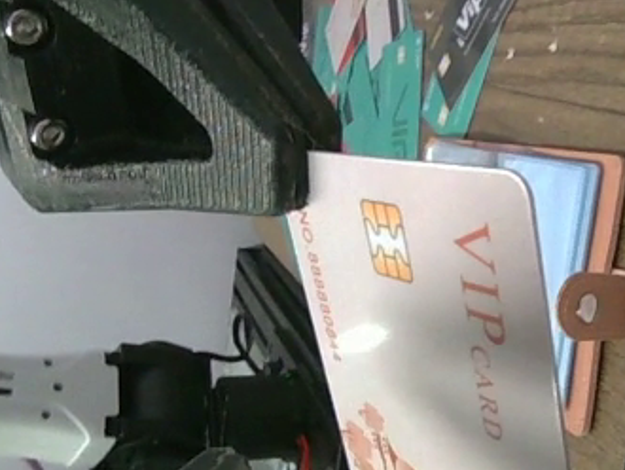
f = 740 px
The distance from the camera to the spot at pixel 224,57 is 4.4 inches.
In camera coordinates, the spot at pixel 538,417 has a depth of 3.4 inches.
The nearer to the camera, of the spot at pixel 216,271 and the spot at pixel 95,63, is the spot at pixel 95,63.
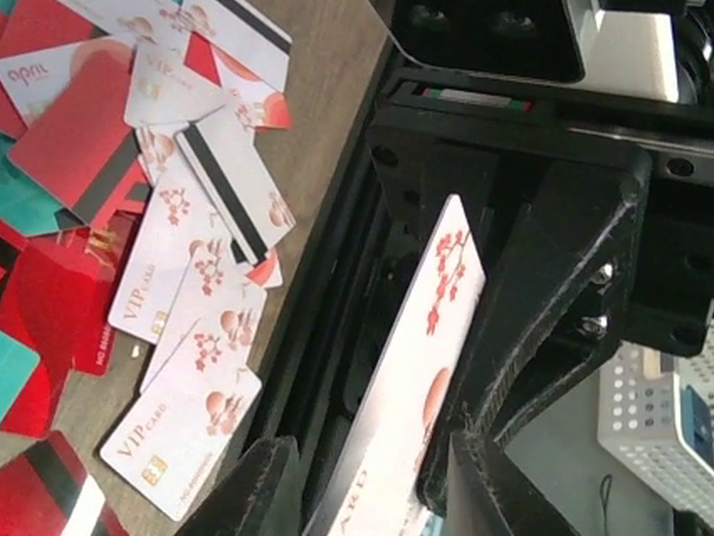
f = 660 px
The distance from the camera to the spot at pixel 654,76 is 5.8 inches.
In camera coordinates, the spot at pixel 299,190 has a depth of 17.2 inches.
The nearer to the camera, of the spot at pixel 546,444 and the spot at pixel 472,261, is the spot at pixel 472,261.
